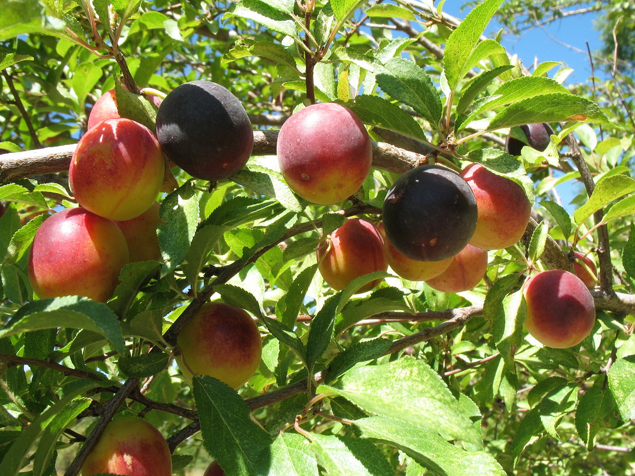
Q1. What's the distance from my viewpoint to the dark purple plum seen at (204, 130), in m?
A1. 0.210 meters

Q2. width check, the dark purple plum seen at (204, 130) vs 0.017 meters: is it wider
Answer yes or no.
A2. yes

